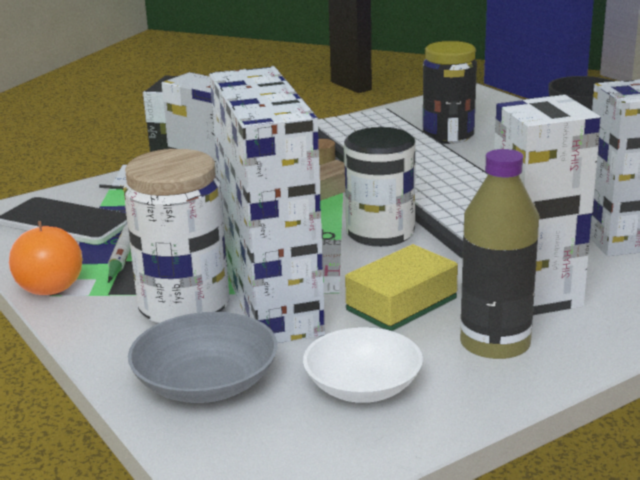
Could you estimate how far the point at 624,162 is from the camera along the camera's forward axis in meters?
1.005

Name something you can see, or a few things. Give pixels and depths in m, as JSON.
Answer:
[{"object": "marker", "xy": [119, 254], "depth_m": 1.053}, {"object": "bowl", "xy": [362, 363], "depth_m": 0.874}]

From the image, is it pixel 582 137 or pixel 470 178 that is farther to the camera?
pixel 470 178

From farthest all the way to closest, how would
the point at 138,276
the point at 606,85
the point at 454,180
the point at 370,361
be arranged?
the point at 454,180, the point at 606,85, the point at 138,276, the point at 370,361

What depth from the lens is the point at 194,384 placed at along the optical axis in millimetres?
855

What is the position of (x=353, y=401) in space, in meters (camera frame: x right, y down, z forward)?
(0.026, 0.128, 0.815)

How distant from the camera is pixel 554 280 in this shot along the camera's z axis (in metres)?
0.936

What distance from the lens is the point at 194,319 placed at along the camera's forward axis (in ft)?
2.966

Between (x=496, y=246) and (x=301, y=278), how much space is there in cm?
17.1

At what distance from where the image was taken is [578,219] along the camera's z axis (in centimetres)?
91.5

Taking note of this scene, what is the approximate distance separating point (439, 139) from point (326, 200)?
0.229 meters

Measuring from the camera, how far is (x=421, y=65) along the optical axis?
4.381m

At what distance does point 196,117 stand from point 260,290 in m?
0.231

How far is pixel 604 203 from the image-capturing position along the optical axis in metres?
1.040

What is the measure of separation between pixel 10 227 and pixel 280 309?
413 mm

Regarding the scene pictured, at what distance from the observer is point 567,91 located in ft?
4.153

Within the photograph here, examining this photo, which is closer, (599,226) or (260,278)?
(260,278)

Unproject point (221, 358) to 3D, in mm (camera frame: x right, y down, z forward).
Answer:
(-85, 102, 890)
